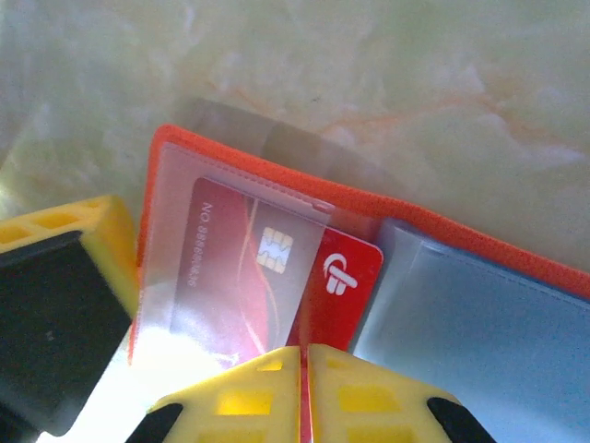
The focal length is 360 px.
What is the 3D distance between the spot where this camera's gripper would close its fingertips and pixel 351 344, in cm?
1.5

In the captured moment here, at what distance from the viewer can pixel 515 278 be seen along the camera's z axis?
80 millimetres

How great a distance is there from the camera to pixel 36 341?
85 mm

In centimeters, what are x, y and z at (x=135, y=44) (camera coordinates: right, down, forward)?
(-5.3, -5.8, 11.7)

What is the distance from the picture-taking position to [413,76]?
8.4cm

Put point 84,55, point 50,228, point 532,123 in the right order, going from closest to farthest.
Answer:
point 532,123
point 50,228
point 84,55

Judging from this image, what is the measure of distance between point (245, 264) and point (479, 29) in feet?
0.271

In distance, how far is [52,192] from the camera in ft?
0.504

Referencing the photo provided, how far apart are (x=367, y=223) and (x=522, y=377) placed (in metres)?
0.051

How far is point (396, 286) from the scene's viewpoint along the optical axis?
91mm

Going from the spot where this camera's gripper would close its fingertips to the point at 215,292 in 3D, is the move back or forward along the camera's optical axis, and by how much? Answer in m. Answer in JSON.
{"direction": "forward", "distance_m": 0.021}

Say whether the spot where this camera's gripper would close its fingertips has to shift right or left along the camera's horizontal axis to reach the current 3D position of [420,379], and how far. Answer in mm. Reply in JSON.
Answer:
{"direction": "right", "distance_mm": 31}

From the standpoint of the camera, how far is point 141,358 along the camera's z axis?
135 mm

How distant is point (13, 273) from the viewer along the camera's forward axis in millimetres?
78

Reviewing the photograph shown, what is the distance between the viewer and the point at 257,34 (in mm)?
99

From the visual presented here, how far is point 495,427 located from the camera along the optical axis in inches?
3.52

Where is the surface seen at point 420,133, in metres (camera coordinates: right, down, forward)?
(0.030, -0.021, 0.086)

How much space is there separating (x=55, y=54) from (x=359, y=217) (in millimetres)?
131

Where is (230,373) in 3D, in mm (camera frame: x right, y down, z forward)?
(-14, 32, 75)

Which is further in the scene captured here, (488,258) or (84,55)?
(84,55)

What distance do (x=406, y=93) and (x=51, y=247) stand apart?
0.093m

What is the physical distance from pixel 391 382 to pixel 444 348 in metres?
0.027

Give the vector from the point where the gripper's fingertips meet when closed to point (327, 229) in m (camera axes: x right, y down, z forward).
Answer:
(0.006, -0.035, 0.002)

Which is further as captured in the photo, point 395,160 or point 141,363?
point 141,363

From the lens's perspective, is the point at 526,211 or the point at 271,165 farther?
the point at 271,165

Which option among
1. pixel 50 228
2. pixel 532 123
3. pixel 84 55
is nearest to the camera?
pixel 532 123
